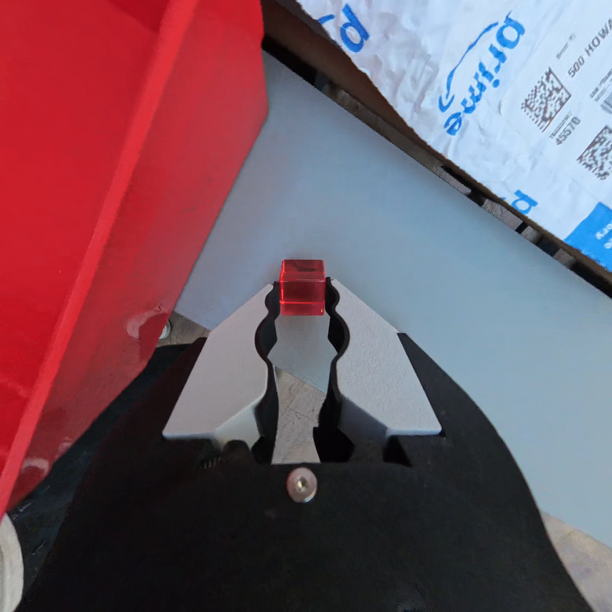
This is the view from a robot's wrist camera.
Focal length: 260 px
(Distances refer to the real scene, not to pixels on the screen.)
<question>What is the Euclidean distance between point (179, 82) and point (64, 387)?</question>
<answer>103 mm</answer>
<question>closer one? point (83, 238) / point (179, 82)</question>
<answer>point (179, 82)</answer>
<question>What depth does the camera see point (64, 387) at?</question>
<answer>90 mm</answer>
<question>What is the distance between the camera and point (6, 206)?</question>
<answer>159 mm</answer>
